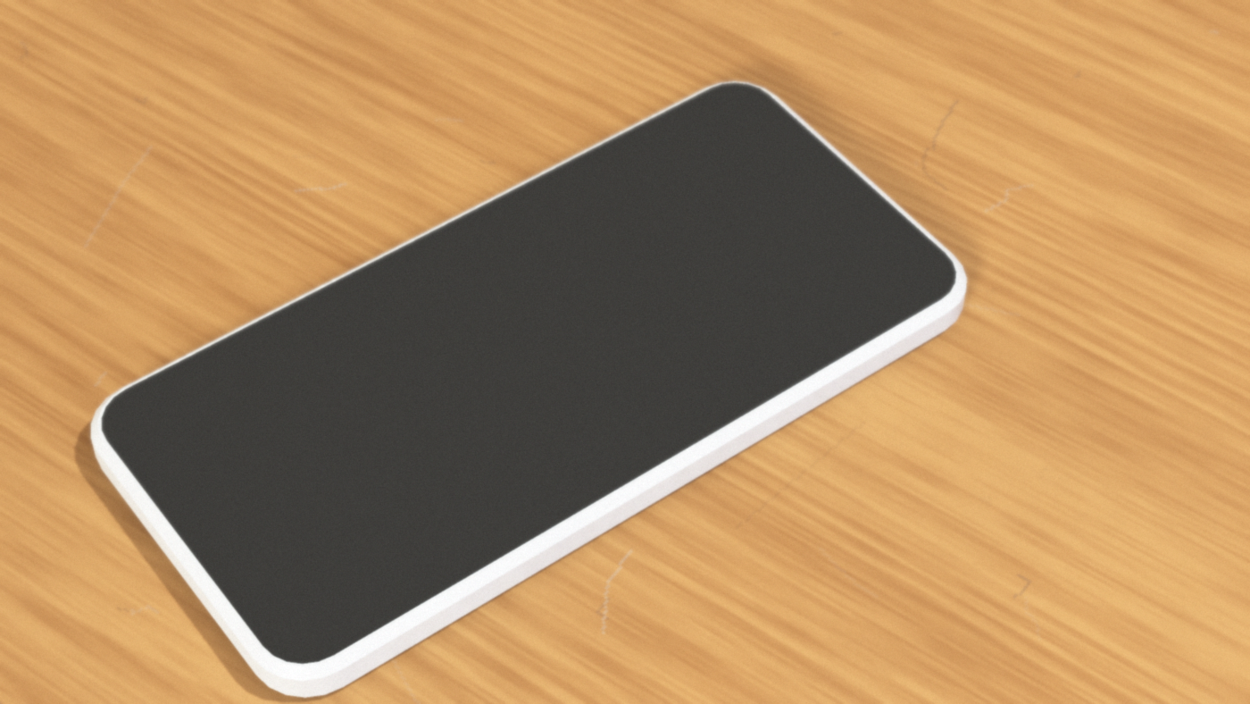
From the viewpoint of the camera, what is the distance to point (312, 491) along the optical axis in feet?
1.328

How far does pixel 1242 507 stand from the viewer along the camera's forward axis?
0.415m

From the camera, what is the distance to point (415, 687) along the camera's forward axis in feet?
1.279

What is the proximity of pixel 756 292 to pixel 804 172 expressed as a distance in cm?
3.2

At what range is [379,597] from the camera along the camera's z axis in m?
0.391

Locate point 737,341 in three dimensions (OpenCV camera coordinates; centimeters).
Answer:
(2.0, -0.2, 42.7)

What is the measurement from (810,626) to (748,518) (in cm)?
2.4

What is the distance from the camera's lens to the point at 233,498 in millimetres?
404

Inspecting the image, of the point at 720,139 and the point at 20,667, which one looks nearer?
the point at 20,667

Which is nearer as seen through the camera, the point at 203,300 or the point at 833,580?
the point at 833,580

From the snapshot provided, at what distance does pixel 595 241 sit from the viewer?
44.2 centimetres

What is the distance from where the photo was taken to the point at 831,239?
443 mm

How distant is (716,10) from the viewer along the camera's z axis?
1.627 ft

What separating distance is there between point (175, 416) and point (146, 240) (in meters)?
0.051

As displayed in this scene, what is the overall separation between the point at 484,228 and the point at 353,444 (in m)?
0.055

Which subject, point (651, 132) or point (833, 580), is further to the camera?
point (651, 132)

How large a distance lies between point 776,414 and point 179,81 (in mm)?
146

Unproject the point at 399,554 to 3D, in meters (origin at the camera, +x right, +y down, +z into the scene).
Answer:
(-0.037, 0.033, 0.397)

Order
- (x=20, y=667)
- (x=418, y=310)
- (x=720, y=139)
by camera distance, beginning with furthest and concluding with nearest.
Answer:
(x=720, y=139)
(x=418, y=310)
(x=20, y=667)

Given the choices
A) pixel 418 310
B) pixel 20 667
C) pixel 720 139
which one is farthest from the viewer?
pixel 720 139

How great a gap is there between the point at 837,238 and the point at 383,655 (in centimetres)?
11.8

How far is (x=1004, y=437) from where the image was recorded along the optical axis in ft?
1.392

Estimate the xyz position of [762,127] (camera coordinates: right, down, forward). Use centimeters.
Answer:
(2.6, -4.3, 46.2)
